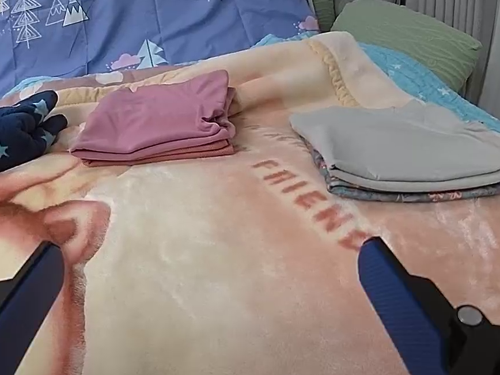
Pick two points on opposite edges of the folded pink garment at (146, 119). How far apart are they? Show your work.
Real size ≈ 21.8 cm
Edge pixels: (83, 126), (229, 112)
Size in pixels = sqrt((229 - 83)^2 + (126 - 112)^2) = 147 px
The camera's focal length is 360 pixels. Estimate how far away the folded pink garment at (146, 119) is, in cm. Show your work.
Depth = focal length * real size / size in pixels = 360 * 21.8 / 147 = 53.4 cm
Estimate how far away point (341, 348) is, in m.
0.20
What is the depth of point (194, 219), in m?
0.33
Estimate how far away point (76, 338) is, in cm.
23.3
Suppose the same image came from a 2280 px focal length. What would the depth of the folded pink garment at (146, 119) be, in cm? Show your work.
Depth = focal length * real size / size in pixels = 2280 * 21.8 / 147 = 338.1 cm
